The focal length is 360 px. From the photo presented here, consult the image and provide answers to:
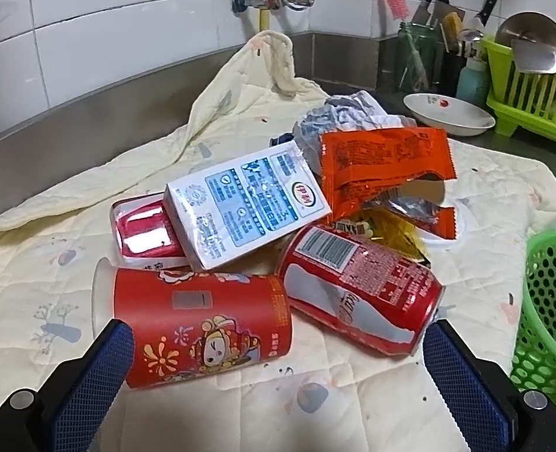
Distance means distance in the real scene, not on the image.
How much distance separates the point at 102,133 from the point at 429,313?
1.421 ft

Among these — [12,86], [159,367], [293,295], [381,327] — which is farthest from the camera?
[12,86]

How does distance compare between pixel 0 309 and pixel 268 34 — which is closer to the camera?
pixel 0 309

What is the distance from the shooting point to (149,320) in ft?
0.59

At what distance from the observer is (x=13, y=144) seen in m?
0.32

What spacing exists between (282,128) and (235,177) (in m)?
0.33

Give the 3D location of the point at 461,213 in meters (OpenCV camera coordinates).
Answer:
(0.206, -0.014, 0.366)

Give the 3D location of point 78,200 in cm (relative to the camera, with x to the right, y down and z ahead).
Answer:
(-23.0, -2.9, 36.8)

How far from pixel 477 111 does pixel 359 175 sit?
52.4cm

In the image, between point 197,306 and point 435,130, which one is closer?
point 197,306

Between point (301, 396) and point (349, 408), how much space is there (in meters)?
0.03

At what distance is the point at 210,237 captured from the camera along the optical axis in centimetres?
22.6

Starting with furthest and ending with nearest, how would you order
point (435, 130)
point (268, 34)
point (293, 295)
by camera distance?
1. point (268, 34)
2. point (435, 130)
3. point (293, 295)

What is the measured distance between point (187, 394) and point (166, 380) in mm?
28

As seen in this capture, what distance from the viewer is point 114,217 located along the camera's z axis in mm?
248

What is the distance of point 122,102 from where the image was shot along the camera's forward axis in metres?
0.44

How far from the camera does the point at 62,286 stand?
0.933ft

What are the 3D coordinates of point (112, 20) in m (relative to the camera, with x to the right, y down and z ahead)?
(-0.223, -0.275, 0.389)

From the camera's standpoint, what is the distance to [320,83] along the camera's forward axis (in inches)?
31.57

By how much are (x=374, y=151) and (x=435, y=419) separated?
20.5cm

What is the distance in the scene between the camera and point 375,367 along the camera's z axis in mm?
230

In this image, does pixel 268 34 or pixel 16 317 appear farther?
pixel 268 34

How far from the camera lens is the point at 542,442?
0.160ft
